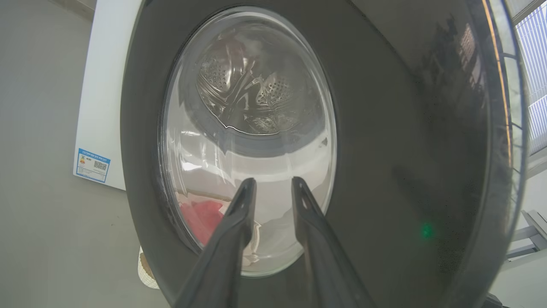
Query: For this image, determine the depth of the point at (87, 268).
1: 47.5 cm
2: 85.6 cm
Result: 1
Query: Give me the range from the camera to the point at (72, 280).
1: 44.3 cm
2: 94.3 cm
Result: 1
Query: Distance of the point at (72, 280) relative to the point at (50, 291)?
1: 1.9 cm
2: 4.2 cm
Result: 2
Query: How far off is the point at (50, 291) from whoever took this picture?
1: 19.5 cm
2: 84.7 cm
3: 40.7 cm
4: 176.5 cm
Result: 3
